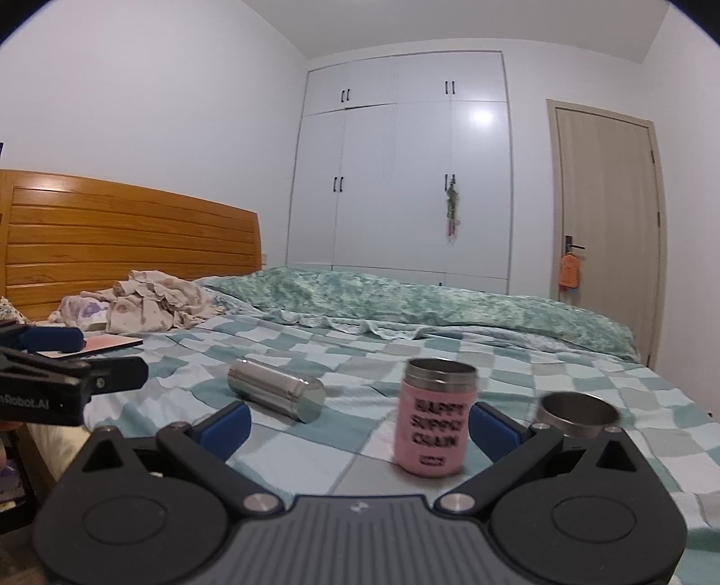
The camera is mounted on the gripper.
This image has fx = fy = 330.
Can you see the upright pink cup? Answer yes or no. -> Yes
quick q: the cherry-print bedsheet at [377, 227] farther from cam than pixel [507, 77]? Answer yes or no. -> This image doesn't seem to have a cherry-print bedsheet in it.
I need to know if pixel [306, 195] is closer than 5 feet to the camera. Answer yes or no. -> No
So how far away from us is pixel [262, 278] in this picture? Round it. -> 5 feet, roughly.
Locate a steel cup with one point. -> [276, 389]
